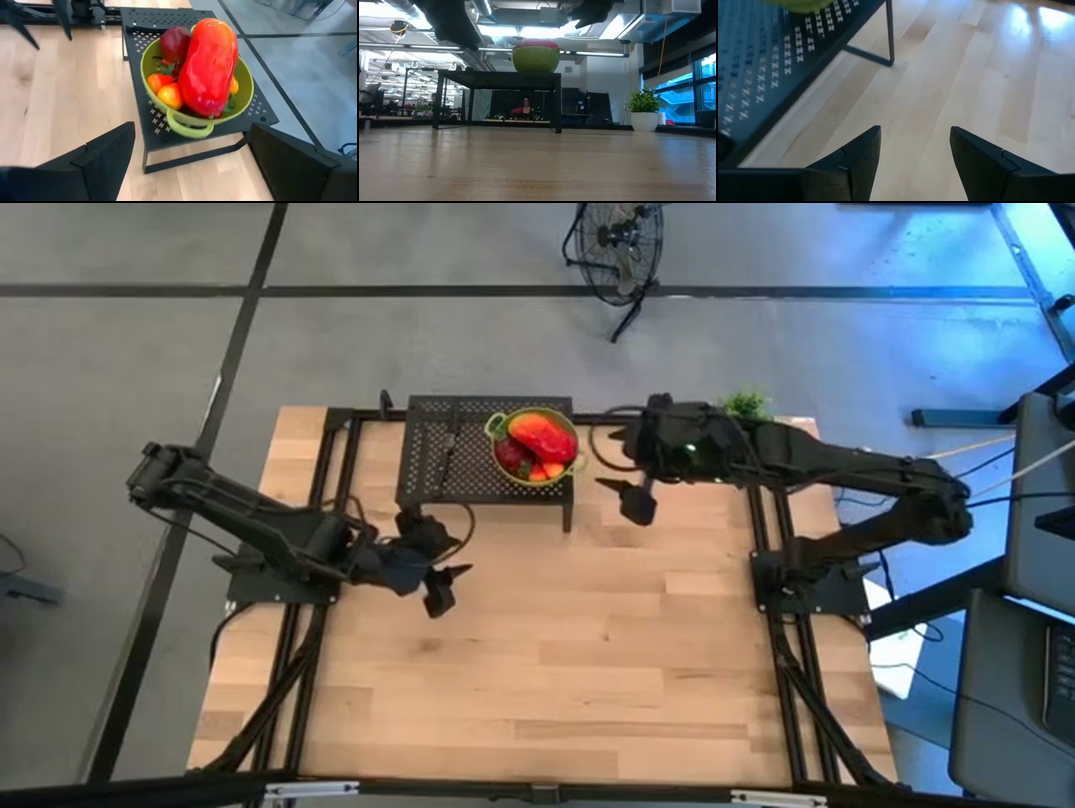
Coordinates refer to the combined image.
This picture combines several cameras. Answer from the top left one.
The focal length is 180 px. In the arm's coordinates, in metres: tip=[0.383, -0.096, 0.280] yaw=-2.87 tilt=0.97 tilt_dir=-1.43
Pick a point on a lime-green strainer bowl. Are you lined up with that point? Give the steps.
Lime-green strainer bowl: at (189, 125)
Going straight down, the gripper lands at: (154, 194)
Offset right in the picture ≈ 0.018 m
Offset up in the picture ≈ 0.043 m
Picture right, in the arm's axes = (cos(yaw), sin(yaw)) = (cos(-2.87), sin(-2.87)) = (-0.963, -0.268)
Picture up, in the arm's axes = (-sin(yaw), cos(yaw)) = (0.268, -0.963)
Move = offset right × picture right + offset up × picture up = 0.018 × (-0.963, -0.268) + 0.043 × (0.268, -0.963) = (-0.006, -0.046) m
Goal = tip + move = (0.383, -0.096) + (-0.006, -0.046) = (0.377, -0.142) m
Length of the move = √((-0.006)² + (-0.046)²) = 0.046 m
Lined up (within 0.02 m)? 0.046 ≥ 0.02, so no
